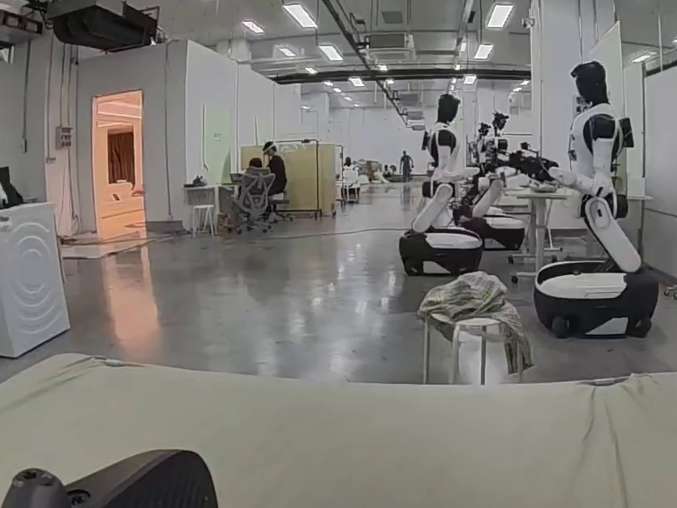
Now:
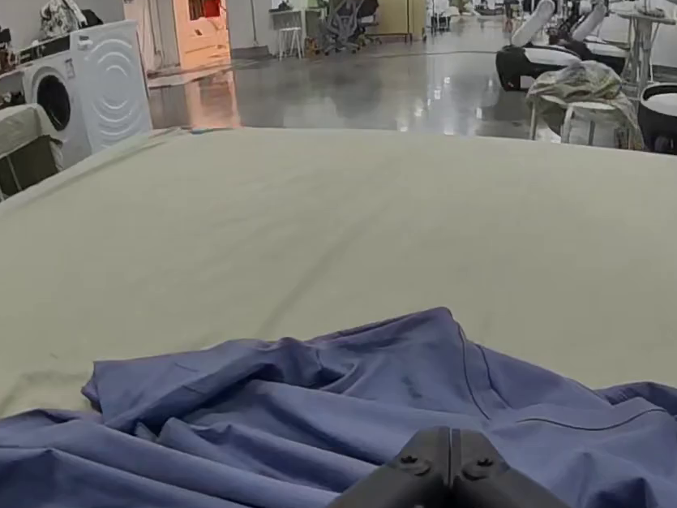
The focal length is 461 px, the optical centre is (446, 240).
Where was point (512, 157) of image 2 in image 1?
[393, 411]
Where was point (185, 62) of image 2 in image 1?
[102, 229]
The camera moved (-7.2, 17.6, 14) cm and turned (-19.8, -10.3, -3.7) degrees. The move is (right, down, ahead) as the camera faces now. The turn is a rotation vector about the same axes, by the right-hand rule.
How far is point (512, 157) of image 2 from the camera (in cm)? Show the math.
Same point in image 1: (393, 411)
Lens distortion: too large to triangulate
Estimated depth ≈ 84.5 cm
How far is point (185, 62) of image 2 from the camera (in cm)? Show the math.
Same point in image 1: (102, 229)
Lens distortion: too large to triangulate
Estimated depth ≈ 621.4 cm
